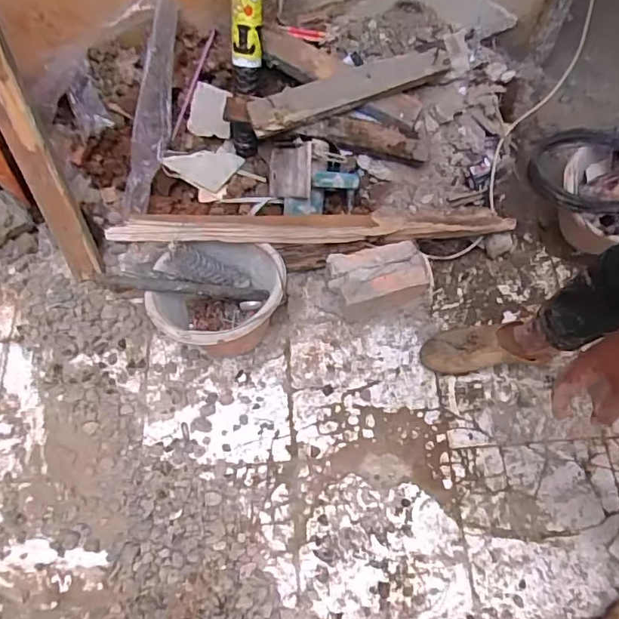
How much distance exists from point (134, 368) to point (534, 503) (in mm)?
860

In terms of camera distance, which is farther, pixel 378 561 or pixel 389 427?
pixel 389 427

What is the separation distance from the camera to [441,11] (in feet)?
3.892

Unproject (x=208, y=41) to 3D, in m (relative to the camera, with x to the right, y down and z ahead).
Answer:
(-0.230, -0.616, 1.217)

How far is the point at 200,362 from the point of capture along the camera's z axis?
1092mm

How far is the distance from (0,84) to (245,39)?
0.460 m

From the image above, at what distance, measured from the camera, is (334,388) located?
1043 mm

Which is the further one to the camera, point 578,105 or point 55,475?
point 578,105

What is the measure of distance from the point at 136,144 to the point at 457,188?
2.449ft

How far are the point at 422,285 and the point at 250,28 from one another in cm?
62.6

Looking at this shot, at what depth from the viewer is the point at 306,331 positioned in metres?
1.108

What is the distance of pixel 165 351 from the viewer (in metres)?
1.113

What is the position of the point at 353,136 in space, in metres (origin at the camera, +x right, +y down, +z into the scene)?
(0.096, -0.368, 1.103)

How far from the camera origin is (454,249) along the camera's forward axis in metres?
1.160

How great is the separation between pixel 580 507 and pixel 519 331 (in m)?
0.354

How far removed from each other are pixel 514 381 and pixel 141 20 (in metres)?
1.139

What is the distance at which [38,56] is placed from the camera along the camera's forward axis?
130.1 centimetres

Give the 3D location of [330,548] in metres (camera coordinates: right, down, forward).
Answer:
(0.038, 0.439, 0.894)

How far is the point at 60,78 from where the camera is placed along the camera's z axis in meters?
1.206

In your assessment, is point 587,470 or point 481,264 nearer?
point 587,470

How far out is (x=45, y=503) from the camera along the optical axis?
38.57 inches

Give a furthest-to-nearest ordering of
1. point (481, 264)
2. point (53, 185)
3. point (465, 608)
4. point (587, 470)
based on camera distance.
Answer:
point (481, 264) > point (53, 185) > point (587, 470) > point (465, 608)

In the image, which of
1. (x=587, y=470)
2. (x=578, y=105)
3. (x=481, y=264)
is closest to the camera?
(x=587, y=470)
